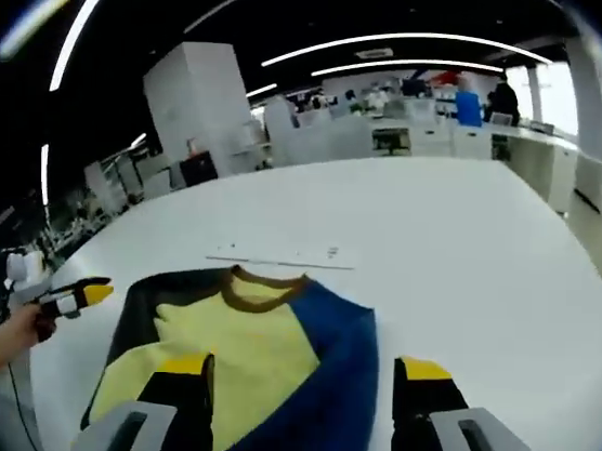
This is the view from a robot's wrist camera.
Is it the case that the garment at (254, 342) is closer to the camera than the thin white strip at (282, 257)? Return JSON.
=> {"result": true}
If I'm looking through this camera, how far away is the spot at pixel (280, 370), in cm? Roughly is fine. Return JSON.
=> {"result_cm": 18}
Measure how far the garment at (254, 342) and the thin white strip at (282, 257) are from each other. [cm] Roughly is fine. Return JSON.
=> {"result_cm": 16}
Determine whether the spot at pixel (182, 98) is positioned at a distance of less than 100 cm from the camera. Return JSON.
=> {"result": false}
